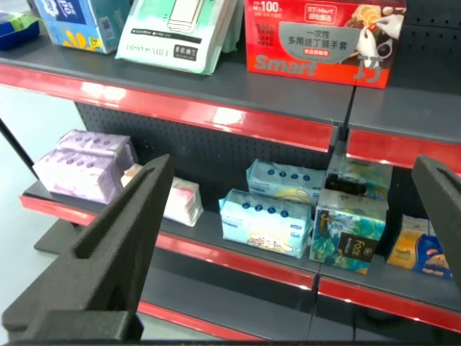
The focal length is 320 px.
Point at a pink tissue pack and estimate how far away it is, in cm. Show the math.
Pixel: (78, 174)
Opposite edges: (74, 196), (81, 153)
Size in pixels = √((81 − 74)² + (196 − 153)²) = 44 px
True size ≈ 11.4 cm
Distance = focal length × true size / size in pixels = 320 × 11.4 / 44 = 82.9 cm
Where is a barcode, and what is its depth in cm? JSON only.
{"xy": [104, 20], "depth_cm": 55.3}
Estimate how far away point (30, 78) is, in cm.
53.6
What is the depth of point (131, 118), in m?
0.892
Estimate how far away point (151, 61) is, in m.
0.520
